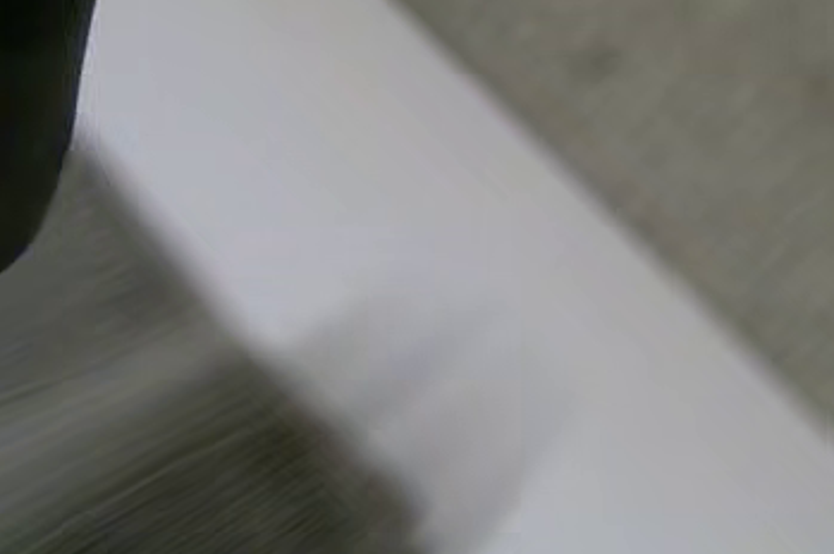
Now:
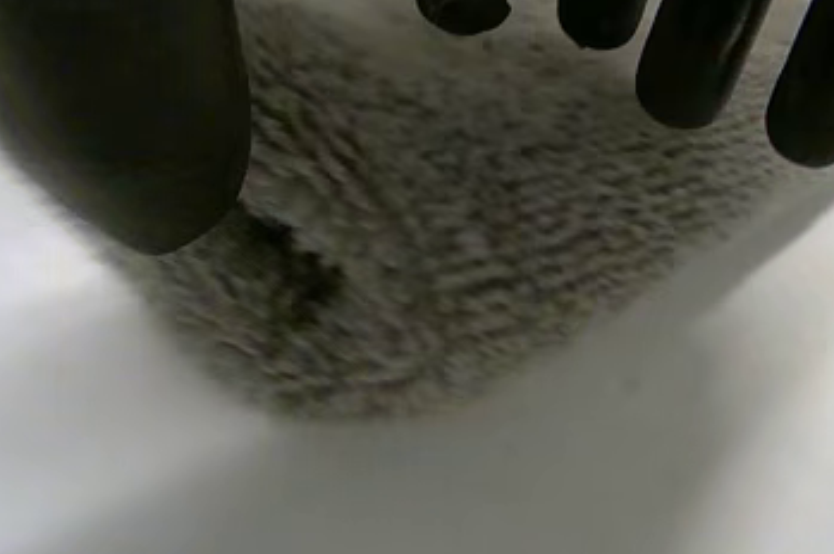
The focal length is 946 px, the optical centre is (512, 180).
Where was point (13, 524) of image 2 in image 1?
out of view
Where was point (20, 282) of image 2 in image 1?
out of view
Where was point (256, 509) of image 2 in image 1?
out of view
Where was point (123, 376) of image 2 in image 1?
out of view
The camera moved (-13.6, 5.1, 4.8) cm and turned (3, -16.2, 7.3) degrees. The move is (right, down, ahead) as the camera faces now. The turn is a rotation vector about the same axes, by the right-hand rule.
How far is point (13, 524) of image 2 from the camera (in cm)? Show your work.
Same point in image 1: out of view, so can't triangulate
Estimated depth: about 10.0 cm
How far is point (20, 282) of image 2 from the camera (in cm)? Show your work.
Same point in image 1: out of view, so can't triangulate
Estimated depth: about 12.5 cm
